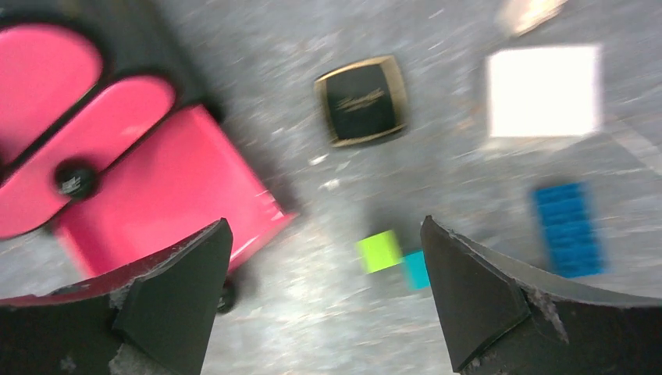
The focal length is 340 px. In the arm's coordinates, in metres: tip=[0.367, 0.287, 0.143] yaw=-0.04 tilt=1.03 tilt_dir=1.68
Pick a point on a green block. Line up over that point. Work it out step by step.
Green block: pixel (381, 251)
Spot straight below the gripper: (365, 228)
Error right in the picture ≈ 0.015 m
Error up in the picture ≈ -0.017 m
Picture right, in the arm's axes = (cos(yaw), sin(yaw)) = (cos(-0.04), sin(-0.04)) = (0.999, -0.040)
Picture up, in the arm's axes = (-sin(yaw), cos(yaw)) = (0.040, 0.999)
Move = error right × picture right + error up × picture up = 0.015 × (0.999, -0.040) + (-0.017) × (0.040, 0.999) = (0.014, -0.018) m
New position = tip + move = (0.367, 0.287) + (0.014, -0.018) = (0.381, 0.269) m
Distance to move = √(0.014² + (-0.018)²) = 0.023 m
Lined up to begin with (within 0.02 m)? 0.023 ≥ 0.02, so no
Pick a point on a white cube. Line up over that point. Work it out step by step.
White cube: pixel (545, 91)
Spot straight below the gripper: (365, 228)
Error right in the picture ≈ 0.120 m
Error up in the picture ≈ 0.084 m
Picture right, in the arm's axes = (cos(yaw), sin(yaw)) = (cos(-0.04), sin(-0.04)) = (0.999, -0.040)
Picture up, in the arm's axes = (-sin(yaw), cos(yaw)) = (0.040, 0.999)
Move = error right × picture right + error up × picture up = 0.120 × (0.999, -0.040) + 0.084 × (0.040, 0.999) = (0.123, 0.079) m
New position = tip + move = (0.367, 0.287) + (0.123, 0.079) = (0.490, 0.366) m
Distance to move = √(0.123² + 0.079²) = 0.146 m
Lined up to begin with (within 0.02 m)? 0.146 ≥ 0.02, so no
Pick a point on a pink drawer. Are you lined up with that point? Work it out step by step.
Pink drawer: pixel (167, 195)
Spot straight below the gripper: (365, 228)
Error right in the picture ≈ -0.184 m
Error up in the picture ≈ 0.030 m
Picture right, in the arm's axes = (cos(yaw), sin(yaw)) = (cos(-0.04), sin(-0.04)) = (0.999, -0.040)
Picture up, in the arm's axes = (-sin(yaw), cos(yaw)) = (0.040, 0.999)
Move = error right × picture right + error up × picture up = -0.184 × (0.999, -0.040) + 0.030 × (0.040, 0.999) = (-0.183, 0.037) m
New position = tip + move = (0.367, 0.287) + (-0.183, 0.037) = (0.184, 0.324) m
Distance to move = √((-0.183)² + 0.037²) = 0.187 m
Lined up (within 0.02 m)? 0.187 ≥ 0.02, so no
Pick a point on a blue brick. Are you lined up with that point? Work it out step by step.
Blue brick: pixel (568, 228)
Spot straight below the gripper: (365, 228)
Error right in the picture ≈ 0.143 m
Error up in the picture ≈ 0.000 m
Picture right, in the arm's axes = (cos(yaw), sin(yaw)) = (cos(-0.04), sin(-0.04)) = (0.999, -0.040)
Picture up, in the arm's axes = (-sin(yaw), cos(yaw)) = (0.040, 0.999)
Move = error right × picture right + error up × picture up = 0.143 × (0.999, -0.040) + 0.000 × (0.040, 0.999) = (0.143, -0.006) m
New position = tip + move = (0.367, 0.287) + (0.143, -0.006) = (0.510, 0.281) m
Distance to move = √(0.143² + (-0.006)²) = 0.143 m
Lined up (within 0.02 m)? 0.143 ≥ 0.02, so no
